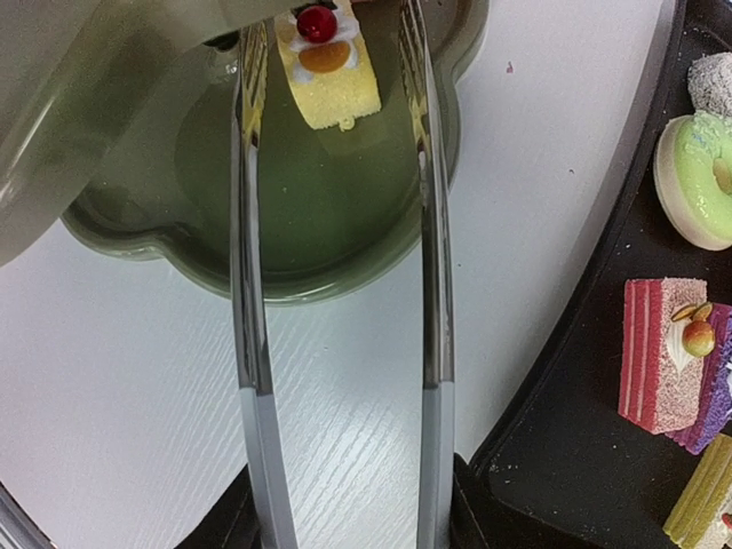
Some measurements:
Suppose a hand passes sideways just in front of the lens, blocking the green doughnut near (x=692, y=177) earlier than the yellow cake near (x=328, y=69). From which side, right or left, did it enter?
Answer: Right
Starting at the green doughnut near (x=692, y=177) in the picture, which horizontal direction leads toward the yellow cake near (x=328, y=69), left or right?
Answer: Left
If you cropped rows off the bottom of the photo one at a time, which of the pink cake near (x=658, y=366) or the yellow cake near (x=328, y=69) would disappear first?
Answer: The pink cake
